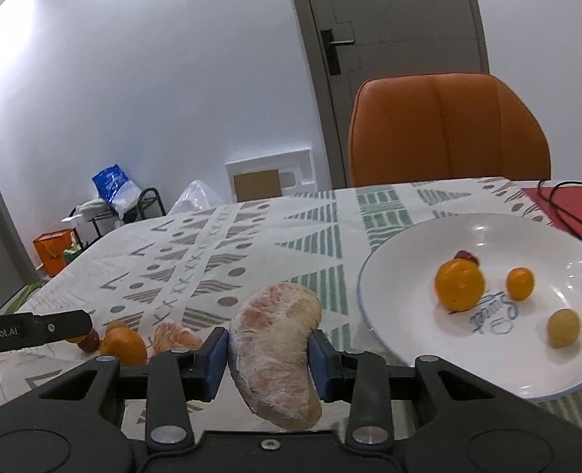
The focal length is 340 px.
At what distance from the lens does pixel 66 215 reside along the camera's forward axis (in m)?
2.12

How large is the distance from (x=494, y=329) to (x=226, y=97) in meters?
1.69

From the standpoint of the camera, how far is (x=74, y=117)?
5.828 ft

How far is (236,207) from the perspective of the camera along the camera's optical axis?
0.54 metres

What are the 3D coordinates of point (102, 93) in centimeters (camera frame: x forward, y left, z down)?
(169.0, 109.7, -86.6)

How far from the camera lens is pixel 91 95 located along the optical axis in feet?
5.58

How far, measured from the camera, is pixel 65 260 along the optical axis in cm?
201.0

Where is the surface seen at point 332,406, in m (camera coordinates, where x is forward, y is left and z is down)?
(0.184, -0.025, 0.099)

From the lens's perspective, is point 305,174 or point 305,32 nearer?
point 305,32

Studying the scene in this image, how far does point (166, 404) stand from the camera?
0.06m

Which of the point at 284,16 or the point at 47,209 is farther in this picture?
the point at 47,209

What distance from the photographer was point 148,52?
155.5 cm

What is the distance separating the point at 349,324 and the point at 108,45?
205.1cm

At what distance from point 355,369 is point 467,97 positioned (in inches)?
30.49

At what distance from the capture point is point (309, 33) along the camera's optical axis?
1433 millimetres

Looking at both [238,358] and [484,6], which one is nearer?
[238,358]

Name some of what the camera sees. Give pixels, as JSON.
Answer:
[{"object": "plate", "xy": [399, 341]}]

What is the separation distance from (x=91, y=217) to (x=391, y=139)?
6.156 feet
